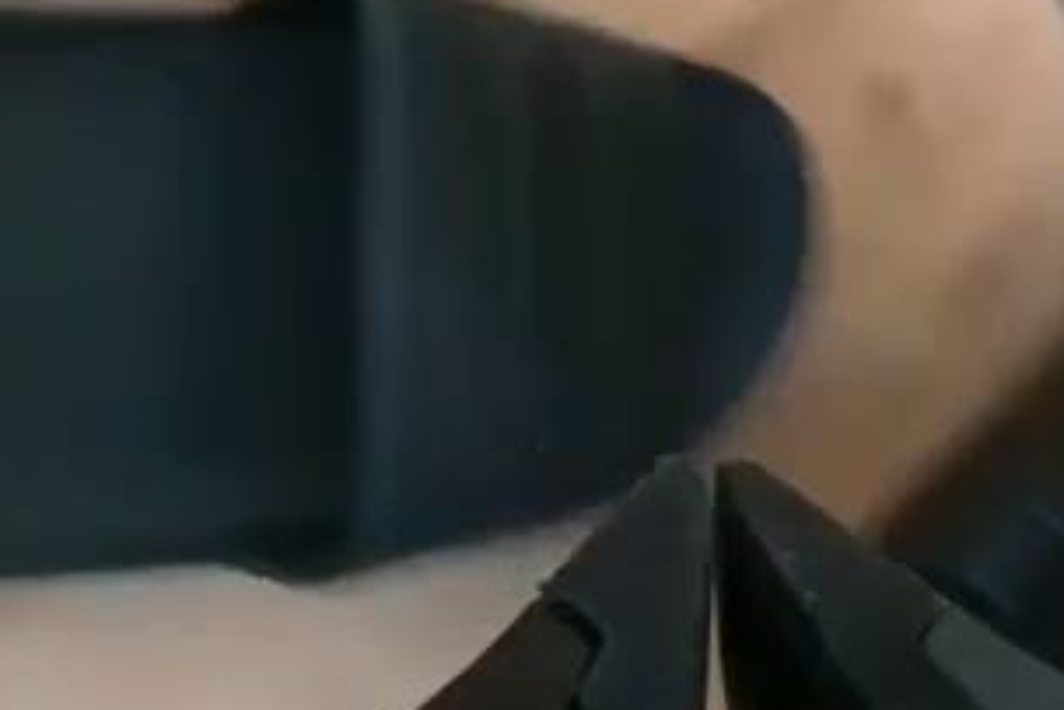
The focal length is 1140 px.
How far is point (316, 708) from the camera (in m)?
0.238
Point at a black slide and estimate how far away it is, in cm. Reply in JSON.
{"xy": [274, 285], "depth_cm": 22.5}
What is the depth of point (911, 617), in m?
0.072
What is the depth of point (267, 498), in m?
0.224
